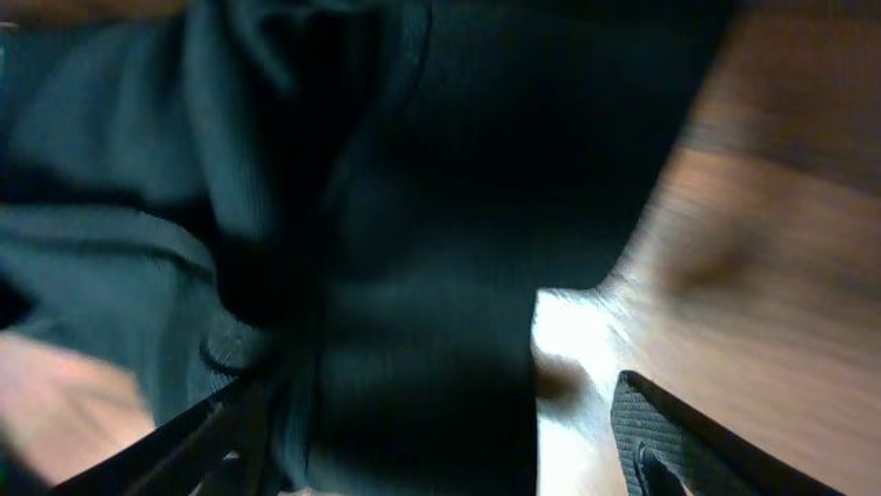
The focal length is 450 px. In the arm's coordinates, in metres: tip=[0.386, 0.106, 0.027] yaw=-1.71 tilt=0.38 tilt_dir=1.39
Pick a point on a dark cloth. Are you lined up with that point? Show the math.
Dark cloth: at (310, 178)
Where the gripper would land: (485, 319)
Error right in the image ≈ -0.053 m
Error up in the image ≈ 0.036 m
Image right, in the arm's axes = (cos(yaw), sin(yaw)) = (cos(-1.71), sin(-1.71)) = (-0.139, -0.990)
Image up, in the arm's axes = (-sin(yaw), cos(yaw)) = (0.990, -0.139)
Move = error right × image right + error up × image up = -0.053 × (-0.139, -0.990) + 0.036 × (0.990, -0.139) = (0.043, 0.047) m
Target = tip + move = (0.386, 0.106) + (0.043, 0.047) = (0.429, 0.153) m
Distance to move = √(0.043² + 0.047²) = 0.064 m
Lined up (within 0.02 m)? 0.064 ≥ 0.02, so no
